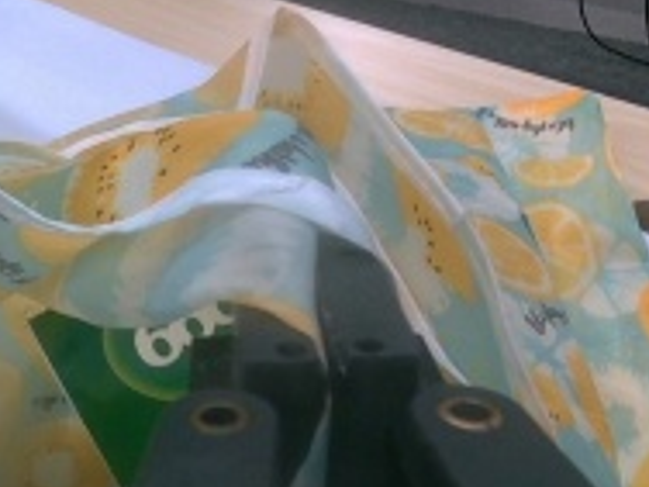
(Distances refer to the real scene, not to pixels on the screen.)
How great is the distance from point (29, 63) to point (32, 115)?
0.055 metres

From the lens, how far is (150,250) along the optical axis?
0.133m

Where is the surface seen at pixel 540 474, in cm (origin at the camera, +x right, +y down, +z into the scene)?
(1.8, 1.9, 6.5)

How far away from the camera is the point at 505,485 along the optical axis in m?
0.063

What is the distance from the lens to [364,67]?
0.457m

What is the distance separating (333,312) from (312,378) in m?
0.012

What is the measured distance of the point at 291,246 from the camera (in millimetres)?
116

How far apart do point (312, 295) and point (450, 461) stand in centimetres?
4.2

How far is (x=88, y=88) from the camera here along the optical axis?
43.8 centimetres

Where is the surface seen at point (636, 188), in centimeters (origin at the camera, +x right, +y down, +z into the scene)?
(14.8, -2.7, 38.3)

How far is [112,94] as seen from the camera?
1.412 ft

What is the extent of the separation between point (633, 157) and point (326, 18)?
8.25 inches

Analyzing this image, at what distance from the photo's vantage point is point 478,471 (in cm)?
6.5

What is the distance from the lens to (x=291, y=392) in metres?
0.082

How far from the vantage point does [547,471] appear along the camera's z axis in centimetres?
6.5

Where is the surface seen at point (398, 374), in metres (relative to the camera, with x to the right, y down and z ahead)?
(0.008, 0.014, 0.083)

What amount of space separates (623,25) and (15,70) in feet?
4.375

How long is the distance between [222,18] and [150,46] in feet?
0.220
